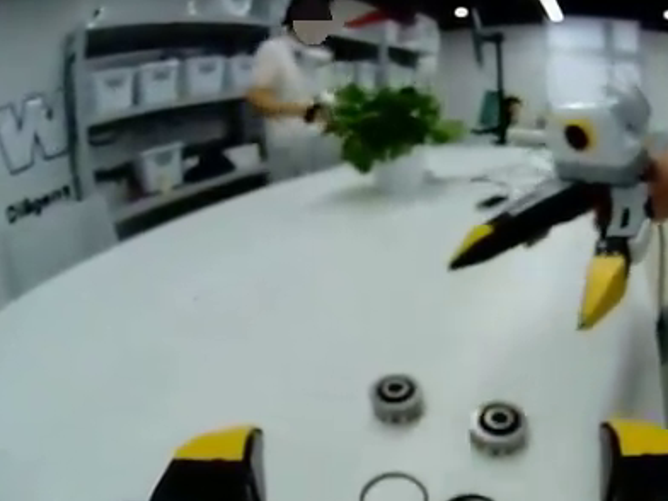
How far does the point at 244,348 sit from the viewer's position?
15.16 inches

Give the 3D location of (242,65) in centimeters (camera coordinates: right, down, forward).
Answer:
(-68.6, -123.0, 219.8)

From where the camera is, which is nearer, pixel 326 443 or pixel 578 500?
pixel 578 500

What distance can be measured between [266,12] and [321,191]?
2103 mm

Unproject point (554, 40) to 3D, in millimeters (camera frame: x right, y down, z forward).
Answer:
(2927, -3122, 3842)

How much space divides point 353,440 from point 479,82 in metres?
5.479

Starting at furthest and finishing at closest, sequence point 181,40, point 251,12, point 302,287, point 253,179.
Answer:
1. point 253,179
2. point 251,12
3. point 181,40
4. point 302,287

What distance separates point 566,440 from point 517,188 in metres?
0.814

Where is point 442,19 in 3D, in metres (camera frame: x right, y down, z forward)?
(1.437, -3.607, 4.615)

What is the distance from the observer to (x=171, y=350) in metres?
0.400

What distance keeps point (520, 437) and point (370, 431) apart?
112 millimetres

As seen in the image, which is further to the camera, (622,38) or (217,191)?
(622,38)

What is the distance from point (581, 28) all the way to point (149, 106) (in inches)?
207.23

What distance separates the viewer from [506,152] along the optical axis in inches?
59.99

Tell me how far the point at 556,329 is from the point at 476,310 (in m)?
0.094

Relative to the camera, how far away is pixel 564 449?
7.36 inches

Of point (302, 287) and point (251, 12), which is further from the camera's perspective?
point (251, 12)

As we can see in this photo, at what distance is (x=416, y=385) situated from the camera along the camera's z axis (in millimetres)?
264

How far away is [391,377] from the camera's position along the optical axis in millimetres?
277

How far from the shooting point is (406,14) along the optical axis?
3.784 meters

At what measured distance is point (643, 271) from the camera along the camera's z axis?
0.371 metres

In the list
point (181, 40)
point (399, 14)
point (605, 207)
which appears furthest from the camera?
point (399, 14)

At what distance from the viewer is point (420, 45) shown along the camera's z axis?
13.209 feet
